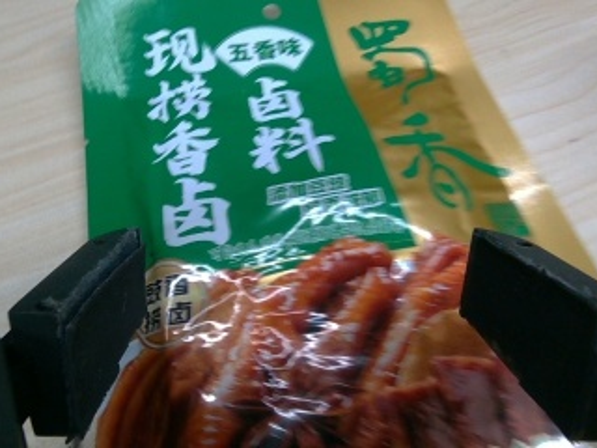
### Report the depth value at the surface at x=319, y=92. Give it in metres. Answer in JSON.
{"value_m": 0.161}

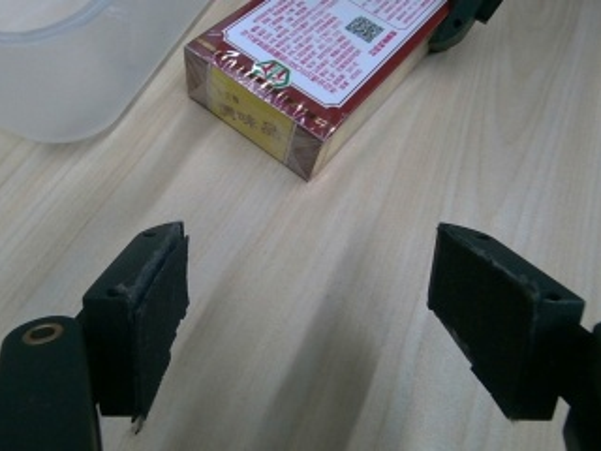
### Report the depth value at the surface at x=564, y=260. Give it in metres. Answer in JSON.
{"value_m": 0.150}

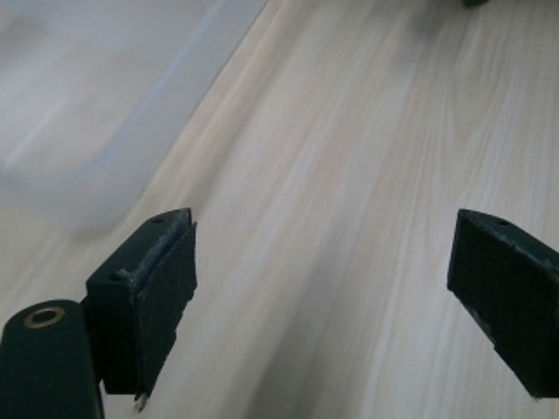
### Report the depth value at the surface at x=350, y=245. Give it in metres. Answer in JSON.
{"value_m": 0.171}

